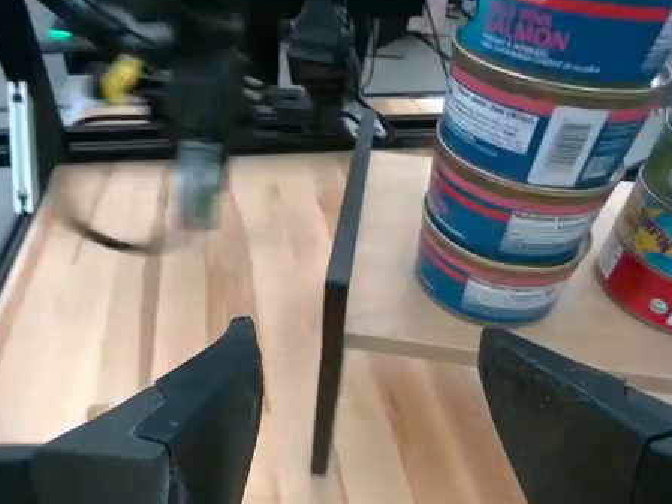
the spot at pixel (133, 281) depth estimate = 478 mm.
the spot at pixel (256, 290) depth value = 479 mm.
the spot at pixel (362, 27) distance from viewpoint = 999 mm.
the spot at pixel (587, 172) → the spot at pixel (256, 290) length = 344 mm.
